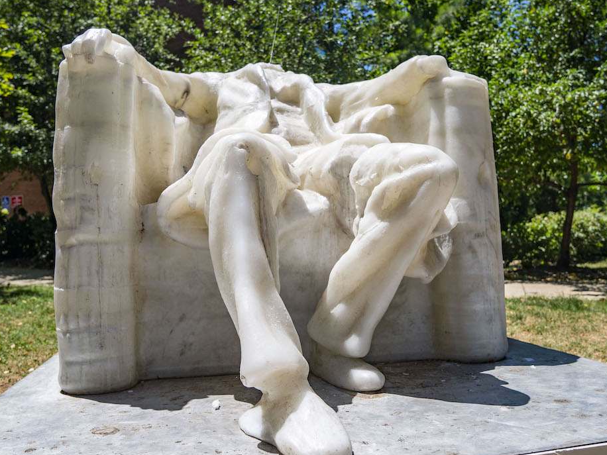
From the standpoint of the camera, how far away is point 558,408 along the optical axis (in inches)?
86.0

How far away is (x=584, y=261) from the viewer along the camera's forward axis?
15.2 metres

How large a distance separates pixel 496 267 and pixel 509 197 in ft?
31.8

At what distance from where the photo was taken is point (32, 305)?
7877mm

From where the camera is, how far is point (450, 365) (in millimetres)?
2897

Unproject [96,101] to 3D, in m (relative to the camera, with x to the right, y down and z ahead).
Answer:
(-0.90, -0.55, 2.57)

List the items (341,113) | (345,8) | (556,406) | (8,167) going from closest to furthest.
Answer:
(556,406) → (341,113) → (345,8) → (8,167)

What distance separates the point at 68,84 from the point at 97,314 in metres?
1.02

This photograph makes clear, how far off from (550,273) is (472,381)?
10585mm

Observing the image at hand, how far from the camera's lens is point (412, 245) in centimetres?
238

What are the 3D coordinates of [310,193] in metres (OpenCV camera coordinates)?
(0.03, -0.17, 2.87)

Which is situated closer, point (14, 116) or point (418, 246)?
point (418, 246)

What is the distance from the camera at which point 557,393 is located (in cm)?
240

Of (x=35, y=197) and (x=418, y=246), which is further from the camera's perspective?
(x=35, y=197)

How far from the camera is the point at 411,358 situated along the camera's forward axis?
3.01 meters

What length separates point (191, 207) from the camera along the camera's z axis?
8.10 ft

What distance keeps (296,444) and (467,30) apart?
12.1 metres

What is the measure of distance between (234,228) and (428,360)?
4.78 ft

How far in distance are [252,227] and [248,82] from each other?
1604mm

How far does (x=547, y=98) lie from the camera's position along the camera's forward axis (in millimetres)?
9709

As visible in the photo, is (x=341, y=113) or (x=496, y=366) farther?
(x=341, y=113)

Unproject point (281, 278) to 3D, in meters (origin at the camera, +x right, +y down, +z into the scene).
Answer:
(-0.11, 0.24, 2.79)

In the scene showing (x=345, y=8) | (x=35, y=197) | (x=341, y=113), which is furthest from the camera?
(x=35, y=197)
